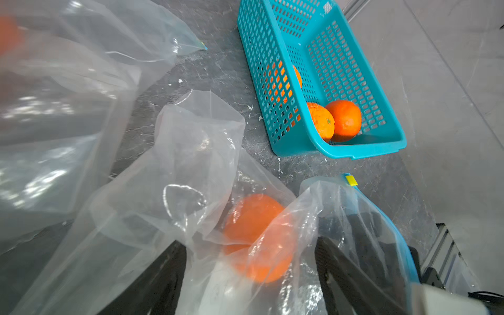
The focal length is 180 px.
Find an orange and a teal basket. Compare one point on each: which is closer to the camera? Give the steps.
Orange: pixel (345, 112), depth: about 31.6 cm
Teal basket: pixel (300, 33), depth: about 43.8 cm
Depths: 31.6 < 43.8
Closer: orange
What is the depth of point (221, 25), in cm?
33.7
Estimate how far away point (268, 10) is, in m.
0.240
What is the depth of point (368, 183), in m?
0.402
